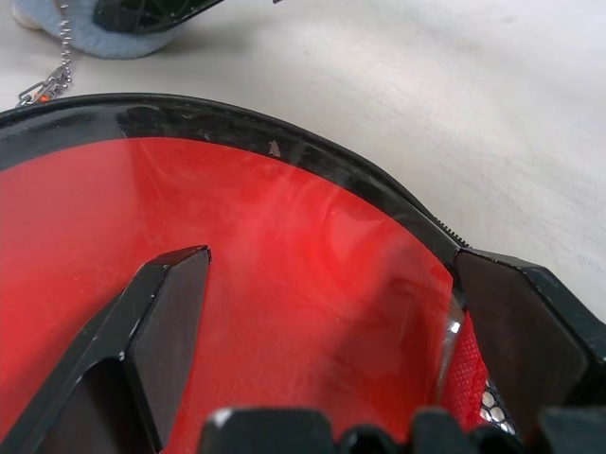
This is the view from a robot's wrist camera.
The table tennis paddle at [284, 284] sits 0.110 m from the camera.
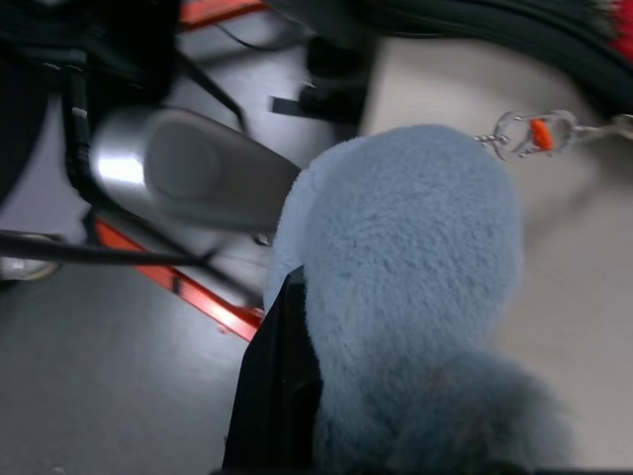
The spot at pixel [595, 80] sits 0.161 m from the camera.
